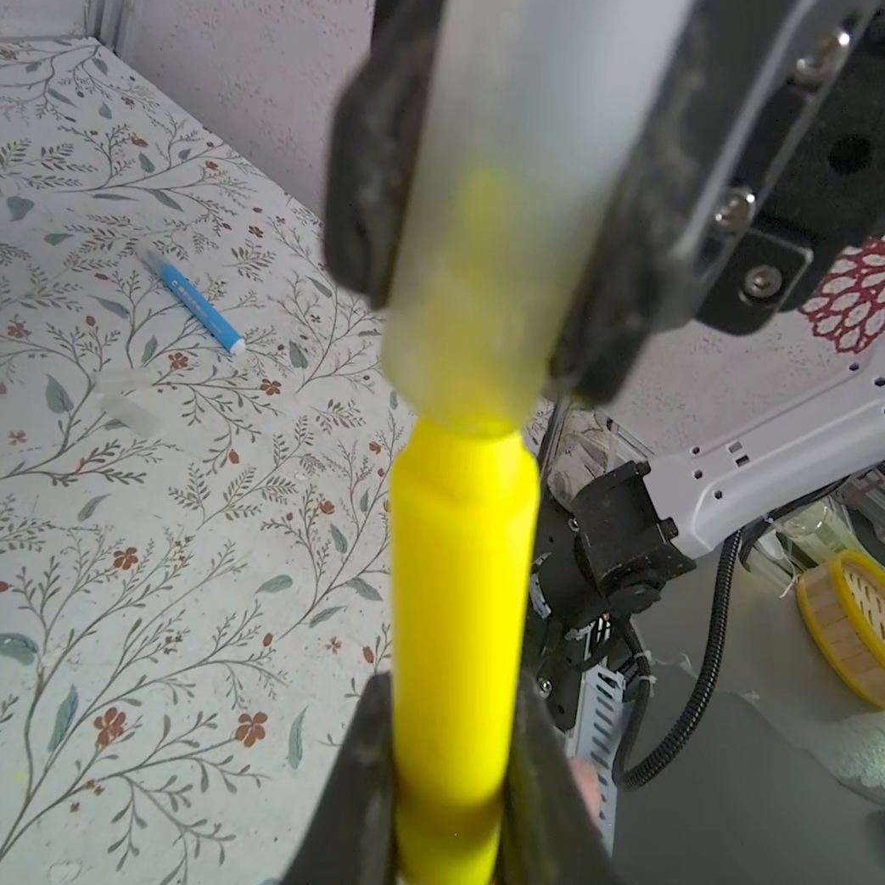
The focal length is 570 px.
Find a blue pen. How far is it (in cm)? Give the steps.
Position in the image: (159, 265)
Edges: (142, 247), (237, 347)
Apparent size = √((237 - 142)² + (347 - 247)²) = 138 px
Physical size ≈ 12.4 cm
Distance from the camera = focal length · physical size / apparent size = 570 · 12.4 / 138 = 51.2 cm
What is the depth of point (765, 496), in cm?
38.3
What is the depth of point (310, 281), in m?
0.603
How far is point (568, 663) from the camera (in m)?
0.456
